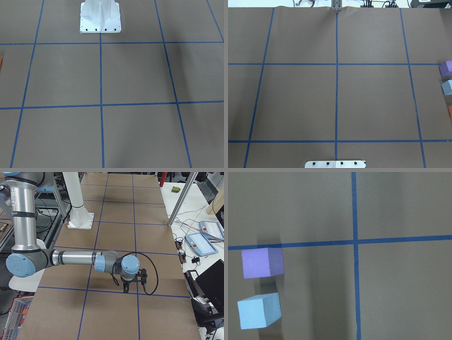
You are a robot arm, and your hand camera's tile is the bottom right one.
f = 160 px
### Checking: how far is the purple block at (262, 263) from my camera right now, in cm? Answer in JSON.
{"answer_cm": 33.5}

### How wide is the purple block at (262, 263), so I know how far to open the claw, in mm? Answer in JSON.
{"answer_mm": 60}

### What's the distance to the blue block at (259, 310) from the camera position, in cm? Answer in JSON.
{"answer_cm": 33.3}

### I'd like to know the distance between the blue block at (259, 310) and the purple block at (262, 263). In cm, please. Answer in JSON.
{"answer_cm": 9.9}

